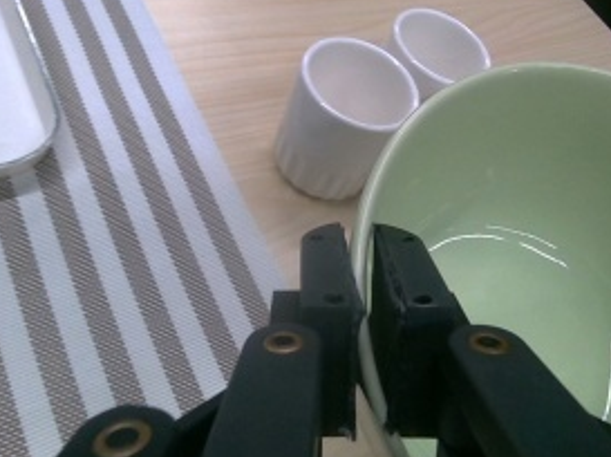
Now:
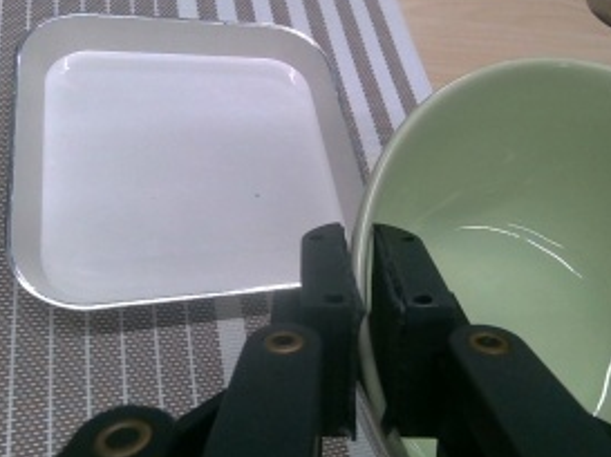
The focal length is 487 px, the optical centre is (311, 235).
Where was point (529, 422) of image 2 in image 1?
on the gripper
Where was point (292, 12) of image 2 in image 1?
out of view
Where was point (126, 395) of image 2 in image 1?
out of view
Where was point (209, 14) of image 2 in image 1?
out of view
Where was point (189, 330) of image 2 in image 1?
out of view
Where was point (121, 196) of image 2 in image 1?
out of view
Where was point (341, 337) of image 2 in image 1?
on the gripper
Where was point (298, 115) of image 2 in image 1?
out of view
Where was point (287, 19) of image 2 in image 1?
out of view
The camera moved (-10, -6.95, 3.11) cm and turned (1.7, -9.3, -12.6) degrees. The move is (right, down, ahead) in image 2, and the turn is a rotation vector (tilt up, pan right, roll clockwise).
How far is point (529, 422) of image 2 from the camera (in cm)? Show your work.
Match in image 1: it moves with the camera, so can't triangulate
Depth by eye ~ 5.5 cm
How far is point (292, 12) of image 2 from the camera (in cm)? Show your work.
Match in image 1: out of view, so can't triangulate
Depth by eye ~ 30.2 cm
